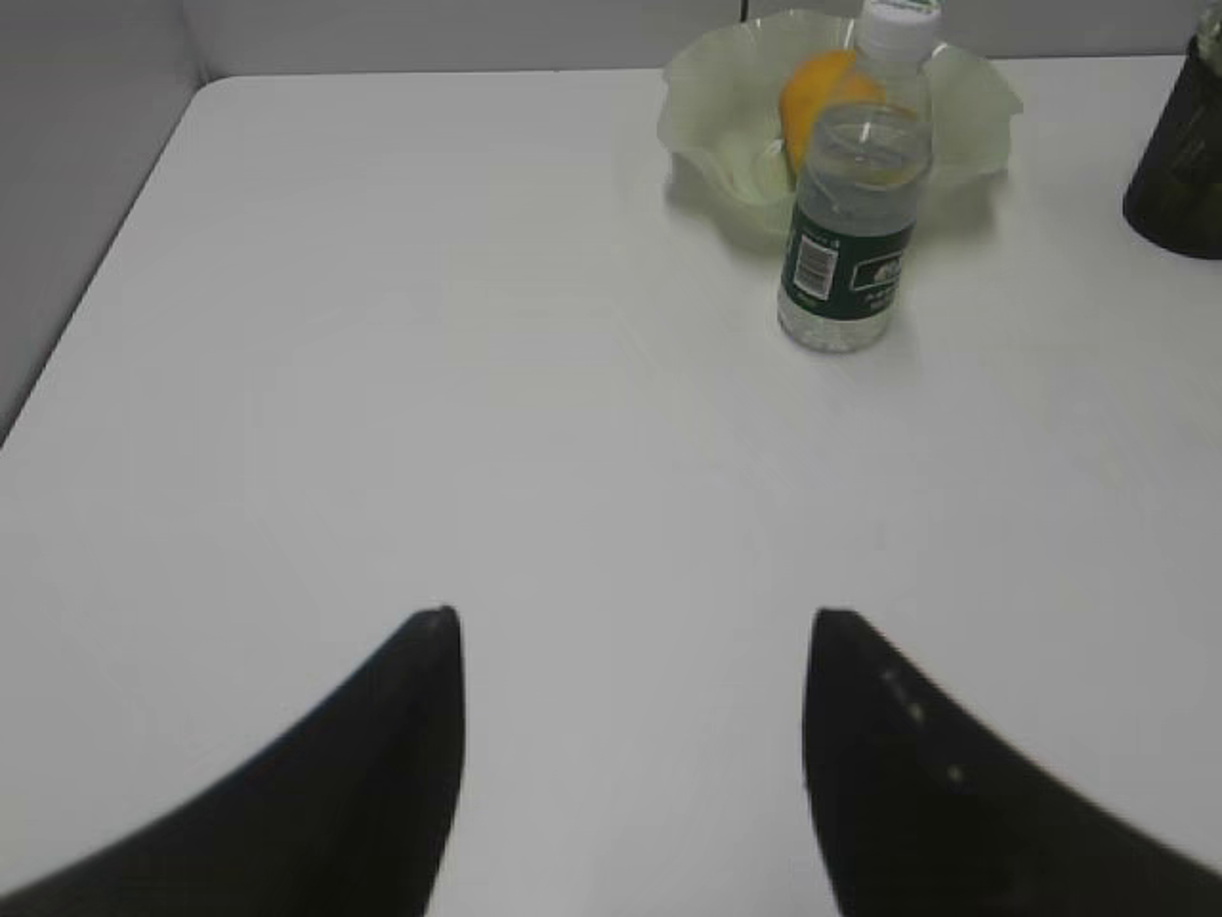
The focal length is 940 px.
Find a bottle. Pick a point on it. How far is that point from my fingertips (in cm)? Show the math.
Where the fingertips would meet: at (632, 703), depth ~ 12.0 cm
Bottle: at (867, 163), depth ~ 41.1 cm
Forward = object depth - fingertip depth = 41.1 - 12.0 = 29.1 cm
Right of the fingertips ~ 10.9 cm
Down from the fingertips ~ -15.0 cm
Straight-line distance = sqrt(forward**2 + right**2 + down**2) = sqrt(29.1**2 + 10.9**2 + (-15.0)**2) = 34.5 cm
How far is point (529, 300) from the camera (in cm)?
52.1
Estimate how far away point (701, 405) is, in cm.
46.5
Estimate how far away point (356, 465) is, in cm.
44.2
